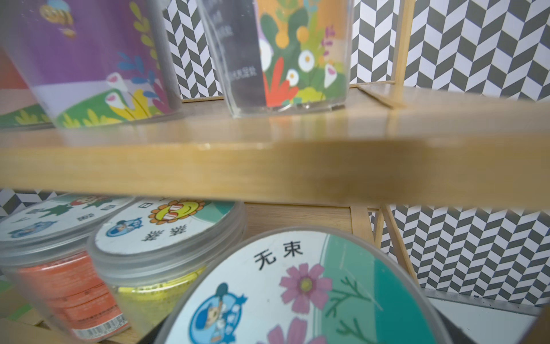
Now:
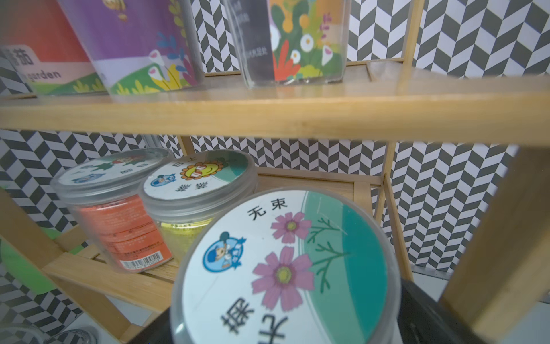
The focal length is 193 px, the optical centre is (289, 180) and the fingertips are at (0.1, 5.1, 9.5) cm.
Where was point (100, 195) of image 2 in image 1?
[46, 251]
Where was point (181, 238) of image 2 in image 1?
[148, 305]
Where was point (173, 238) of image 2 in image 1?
[136, 307]
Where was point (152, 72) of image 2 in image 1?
[111, 99]
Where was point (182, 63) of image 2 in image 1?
[152, 88]
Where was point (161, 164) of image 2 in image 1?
[128, 205]
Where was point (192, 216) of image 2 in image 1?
[164, 273]
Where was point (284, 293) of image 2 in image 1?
out of view
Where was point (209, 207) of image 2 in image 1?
[189, 259]
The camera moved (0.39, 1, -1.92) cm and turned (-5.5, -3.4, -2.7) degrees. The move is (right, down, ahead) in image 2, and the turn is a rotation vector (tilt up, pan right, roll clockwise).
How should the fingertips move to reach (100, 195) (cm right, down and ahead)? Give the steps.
Same point in image 1: (46, 251)
Lens distortion: small
Corrected for the turn = (46, 251) rotated by (5.5, 3.4, 2.7) degrees = (77, 217)
Disparity in x = 77 - 100 = -23 px
Pixels from centre = 77 - 289 = -212 px
Depth = (focal length * move right - pixels from centre * move ahead) / disparity = (193 * 0.39 - (-212) * (-1.92)) / (-23) = (75.27 - 407.04) / (-23) = -331.77 / (-23) = 14.4 cm
Right of the camera ~ -14.3 cm
Down from the camera ~ 1.0 cm
From the fingertips = (right, down, depth) - fingertips = (-14.3, 1.0, 14.4) - (0.1, 5.1, 9.5) = (-14.4, -4.1, 4.9) cm
Would the fingertips close on that exact spot? no
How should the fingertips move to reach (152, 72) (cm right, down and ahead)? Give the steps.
Same point in image 1: (111, 99)
Lens distortion: small
Corrected for the turn = (111, 99) rotated by (5.5, 3.4, 2.7) degrees = (128, 73)
Disparity in x = 128 - 152 = -24 px
Pixels from centre = 128 - 289 = -161 px
Depth = (focal length * move right - pixels from centre * move ahead) / disparity = (193 * 0.39 - (-161) * (-1.92)) / (-24) = (75.27 - 309.12) / (-24) = -233.85 / (-24) = 9.7 cm
Right of the camera ~ -7.0 cm
Down from the camera ~ -5.2 cm
From the fingertips = (right, down, depth) - fingertips = (-7.0, -5.2, 9.7) - (0.1, 5.1, 9.5) = (-7.1, -10.3, 0.2) cm
Would the fingertips close on that exact spot? no
